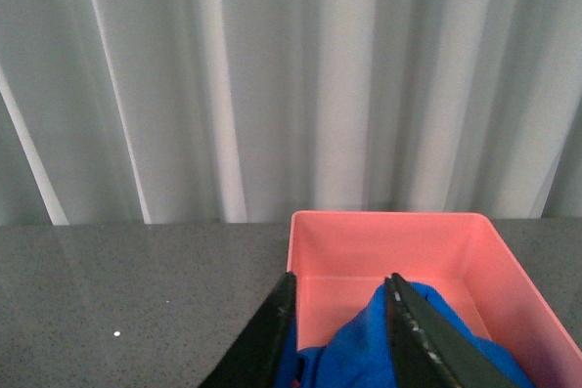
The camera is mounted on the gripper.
**If you want to line up with the pink bin located at column 418, row 250, is it a left or a right move? Format: JSON**
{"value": "right"}

**What's the approach-axis offset to the pink bin located at column 418, row 250 from the fingertips? (in centimeters) Format: JSON**
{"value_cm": 34}

